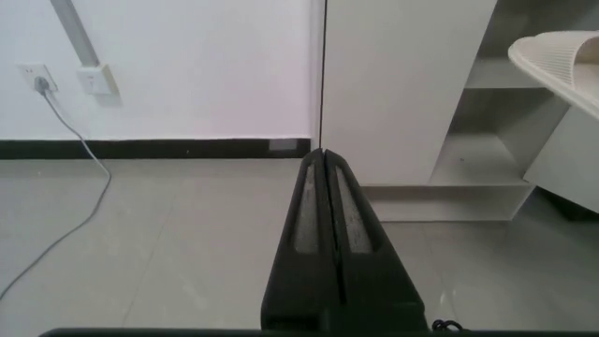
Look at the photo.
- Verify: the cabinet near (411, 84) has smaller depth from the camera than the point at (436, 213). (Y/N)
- Y.
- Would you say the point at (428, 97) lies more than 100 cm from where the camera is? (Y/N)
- N.
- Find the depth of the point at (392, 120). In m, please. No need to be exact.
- Estimated at 0.52 m.
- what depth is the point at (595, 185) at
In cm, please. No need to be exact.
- It's 54 cm away.
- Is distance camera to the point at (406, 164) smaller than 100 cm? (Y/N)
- Y.
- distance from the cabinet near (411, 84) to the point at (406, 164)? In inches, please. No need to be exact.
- Best guess: 6 in.
